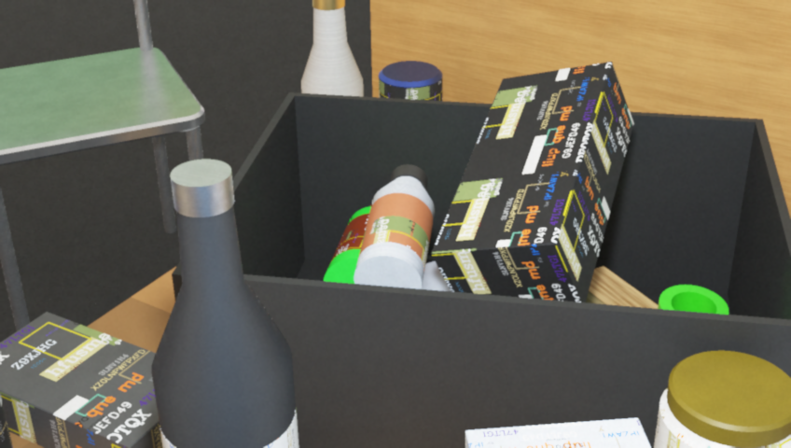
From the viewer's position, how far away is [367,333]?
70.7cm

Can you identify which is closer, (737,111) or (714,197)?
(714,197)

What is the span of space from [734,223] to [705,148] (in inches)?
3.00

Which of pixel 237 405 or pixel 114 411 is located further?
pixel 114 411

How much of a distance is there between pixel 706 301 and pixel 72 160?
246.3 cm

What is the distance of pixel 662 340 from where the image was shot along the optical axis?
2.204 feet

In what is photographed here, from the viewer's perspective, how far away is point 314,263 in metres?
1.037

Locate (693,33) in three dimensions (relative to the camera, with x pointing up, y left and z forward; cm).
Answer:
(18.1, -28.3, 104.8)

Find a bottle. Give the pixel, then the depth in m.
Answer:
(397, 232), 0.797 m

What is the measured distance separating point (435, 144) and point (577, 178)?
230mm

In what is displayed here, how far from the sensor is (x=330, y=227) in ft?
3.348

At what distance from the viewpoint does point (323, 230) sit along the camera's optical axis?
40.29 inches

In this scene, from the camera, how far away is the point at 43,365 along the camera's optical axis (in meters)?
0.843

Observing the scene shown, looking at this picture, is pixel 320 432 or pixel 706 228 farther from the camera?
pixel 706 228

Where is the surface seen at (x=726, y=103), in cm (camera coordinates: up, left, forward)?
(11.6, -31.7, 106.1)

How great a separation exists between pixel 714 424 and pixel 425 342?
0.188 meters

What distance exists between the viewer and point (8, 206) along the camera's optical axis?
2.763m

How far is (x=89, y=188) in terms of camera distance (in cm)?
284.5
